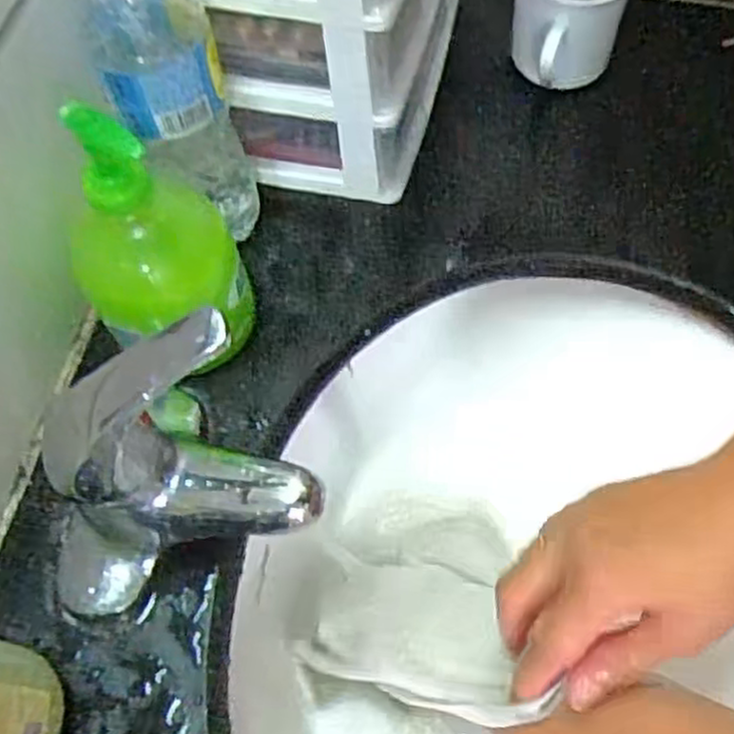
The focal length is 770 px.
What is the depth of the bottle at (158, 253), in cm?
39.5
